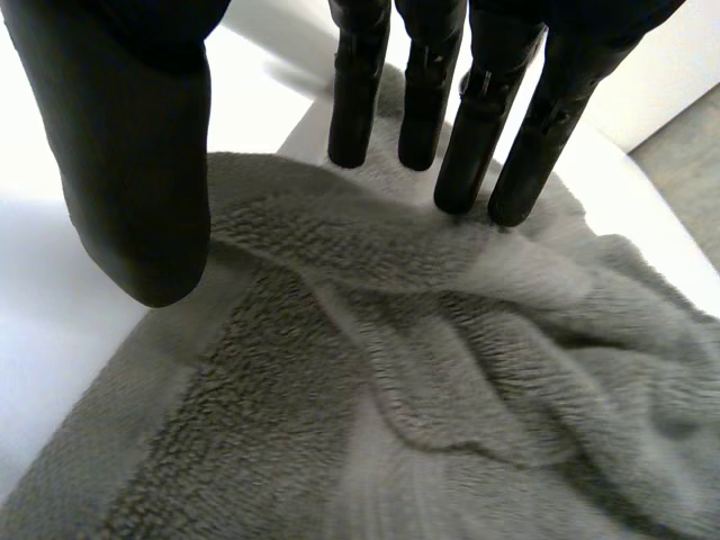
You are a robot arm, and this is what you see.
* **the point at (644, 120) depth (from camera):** 30 inches
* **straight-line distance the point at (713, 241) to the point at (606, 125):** 10 inches
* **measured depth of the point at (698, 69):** 28 inches
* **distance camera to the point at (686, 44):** 27 inches
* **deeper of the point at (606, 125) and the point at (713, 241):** the point at (606, 125)
